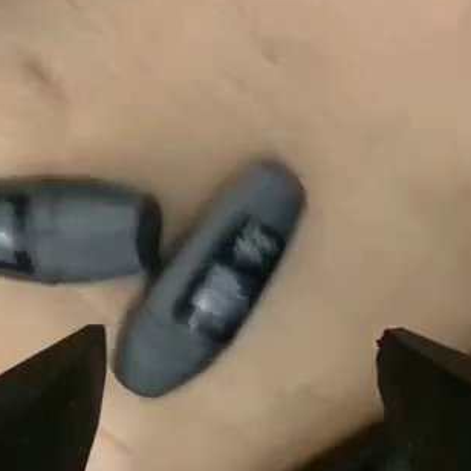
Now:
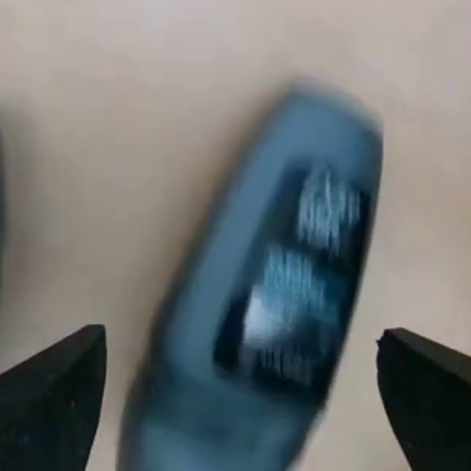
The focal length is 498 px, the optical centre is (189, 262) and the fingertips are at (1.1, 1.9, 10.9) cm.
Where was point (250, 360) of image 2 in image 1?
[191, 318]
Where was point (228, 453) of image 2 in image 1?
[169, 354]
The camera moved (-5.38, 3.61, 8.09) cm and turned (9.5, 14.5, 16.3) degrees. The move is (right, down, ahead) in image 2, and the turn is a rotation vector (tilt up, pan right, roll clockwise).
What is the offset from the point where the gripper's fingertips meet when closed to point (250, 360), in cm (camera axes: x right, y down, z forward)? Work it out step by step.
Match in image 1: (191, 318)
Lens distortion: small
Corrected for the turn = (191, 318) rotated by (-9.5, -14.5, -16.3) degrees = (91, 422)
Disparity in x = 91 − 250 = -159 px
Pixels from centre = 91 − 189 = -98 px
Depth = (focal length × move right − pixels from centre × move ahead) ÷ disparity = (498 × (-5.38) − (-98) × 8.09) ÷ (-159) = (-2679.24 − (-792.82)) ÷ (-159) = -1886.42 ÷ (-159) = 11.9 cm
Right of the camera = (x − centre x) × depth ÷ focal length = (250 − 189) × 11.9 ÷ 498 = 1.5 cm
Down from the camera = (y − centre y) × depth ÷ focal length = (360 − 262) × 11.9 ÷ 498 = 2.3 cm
From the fingertips = (right, down, depth) − fingertips = (1.5, 2.3, 11.9) − (1.1, 1.9, 10.9) = (0.4, 0.4, 1.0) cm
Between the fingers? maybe
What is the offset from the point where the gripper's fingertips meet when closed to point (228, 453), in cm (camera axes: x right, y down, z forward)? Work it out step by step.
Match in image 1: (169, 354)
Lens distortion: small
Corrected for the turn = (169, 354) rotated by (-9.5, -14.5, -16.3) degrees = (78, 468)
Disparity in x = 78 − 228 = -150 px
Pixels from centre = 78 − 189 = -111 px
Depth = (focal length × move right − pixels from centre × move ahead) ÷ disparity = (498 × (-5.38) − (-111) × 8.09) ÷ (-150) = (-2679.24 − (-897.99)) ÷ (-150) = -1781.25 ÷ (-150) = 11.9 cm
Right of the camera = (x − centre x) × depth ÷ focal length = (228 − 189) × 11.9 ÷ 498 = 0.9 cm
Down from the camera = (y − centre y) × depth ÷ focal length = (453 − 262) × 11.9 ÷ 498 = 4.6 cm
From the fingertips = (right, down, depth) − fingertips = (0.9, 4.6, 11.9) − (1.1, 1.9, 10.9) = (-0.2, 2.7, 1.0) cm
Between the fingers? no
